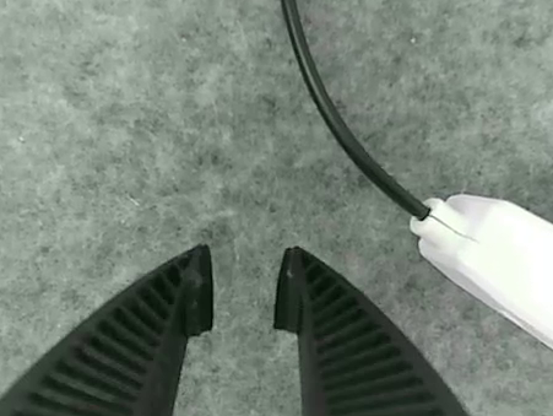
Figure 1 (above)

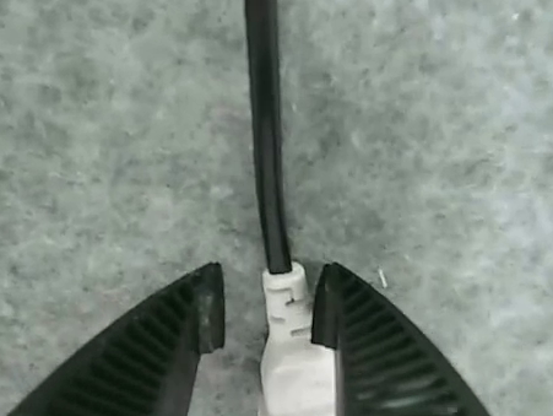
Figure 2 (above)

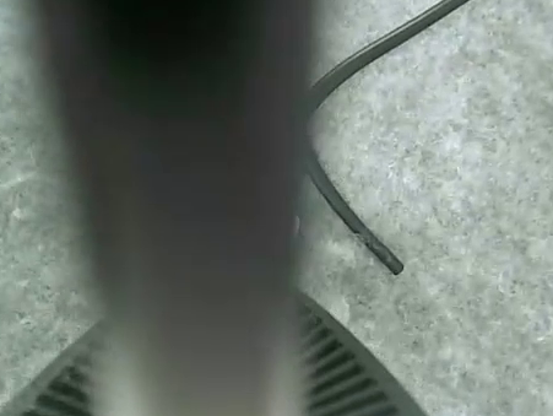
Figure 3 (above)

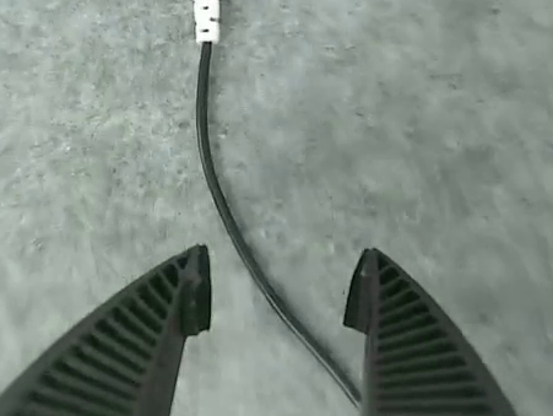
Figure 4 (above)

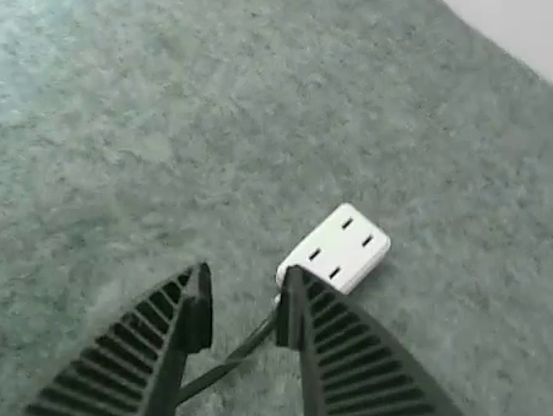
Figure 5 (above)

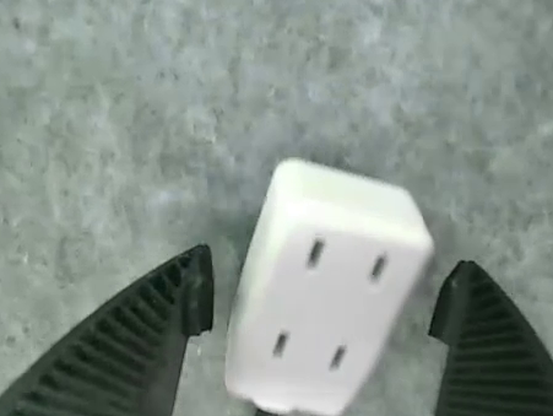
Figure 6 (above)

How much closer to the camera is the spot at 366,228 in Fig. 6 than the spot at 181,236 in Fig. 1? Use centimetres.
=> 4.0
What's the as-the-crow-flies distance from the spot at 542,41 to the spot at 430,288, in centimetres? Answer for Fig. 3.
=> 7.1
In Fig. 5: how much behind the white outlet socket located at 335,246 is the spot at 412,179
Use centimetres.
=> 5.4
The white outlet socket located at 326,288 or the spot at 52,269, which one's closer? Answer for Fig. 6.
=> white outlet socket located at 326,288
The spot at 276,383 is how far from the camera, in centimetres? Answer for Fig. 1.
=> 14.9
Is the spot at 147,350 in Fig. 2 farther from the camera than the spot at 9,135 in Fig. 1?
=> no
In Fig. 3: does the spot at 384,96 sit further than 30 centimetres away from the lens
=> no
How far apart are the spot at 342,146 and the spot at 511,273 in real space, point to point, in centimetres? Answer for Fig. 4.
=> 6.5
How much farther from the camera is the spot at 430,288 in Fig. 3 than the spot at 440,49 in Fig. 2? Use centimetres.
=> 4.7
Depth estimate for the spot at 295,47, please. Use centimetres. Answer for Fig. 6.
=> 11.5
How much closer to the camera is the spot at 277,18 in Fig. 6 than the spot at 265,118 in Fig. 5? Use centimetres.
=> 20.5
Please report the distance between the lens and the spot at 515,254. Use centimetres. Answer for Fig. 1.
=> 12.3
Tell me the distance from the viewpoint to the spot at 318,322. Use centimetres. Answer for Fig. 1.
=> 10.8
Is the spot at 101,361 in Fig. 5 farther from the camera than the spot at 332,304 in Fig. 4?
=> no
